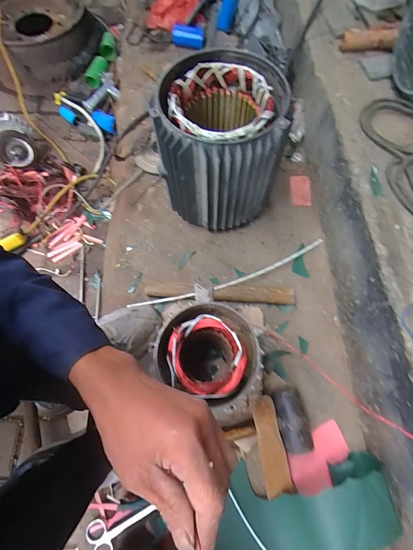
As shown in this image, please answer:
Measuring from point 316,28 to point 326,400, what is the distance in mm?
920

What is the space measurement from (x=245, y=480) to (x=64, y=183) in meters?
0.911

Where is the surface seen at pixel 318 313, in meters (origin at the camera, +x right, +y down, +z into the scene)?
(0.248, 0.086, 0.613)

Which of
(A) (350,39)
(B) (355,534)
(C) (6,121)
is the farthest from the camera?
(C) (6,121)

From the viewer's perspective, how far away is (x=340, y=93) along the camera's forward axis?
63.0 centimetres

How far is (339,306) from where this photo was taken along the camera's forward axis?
597mm

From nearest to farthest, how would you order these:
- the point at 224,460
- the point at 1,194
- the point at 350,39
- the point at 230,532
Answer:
the point at 224,460 < the point at 230,532 < the point at 350,39 < the point at 1,194

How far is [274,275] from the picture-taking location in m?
0.640

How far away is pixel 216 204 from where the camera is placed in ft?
1.893

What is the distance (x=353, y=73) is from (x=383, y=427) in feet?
2.478

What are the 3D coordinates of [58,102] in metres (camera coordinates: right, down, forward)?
(-0.598, -0.697, 1.121)

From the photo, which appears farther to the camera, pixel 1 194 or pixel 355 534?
pixel 1 194

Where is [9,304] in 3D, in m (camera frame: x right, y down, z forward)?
(-0.190, 0.029, 0.266)

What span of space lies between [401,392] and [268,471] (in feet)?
0.848

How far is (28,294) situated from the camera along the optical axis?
276 mm

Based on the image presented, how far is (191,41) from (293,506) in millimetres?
1256

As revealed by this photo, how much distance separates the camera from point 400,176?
52.5 centimetres

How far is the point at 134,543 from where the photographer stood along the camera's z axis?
45.1 centimetres

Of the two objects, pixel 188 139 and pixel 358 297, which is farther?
pixel 358 297

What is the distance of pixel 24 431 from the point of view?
68.7cm

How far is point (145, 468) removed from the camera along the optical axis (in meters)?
0.197

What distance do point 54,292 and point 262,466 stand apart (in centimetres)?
45.2

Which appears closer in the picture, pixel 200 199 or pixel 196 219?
pixel 200 199
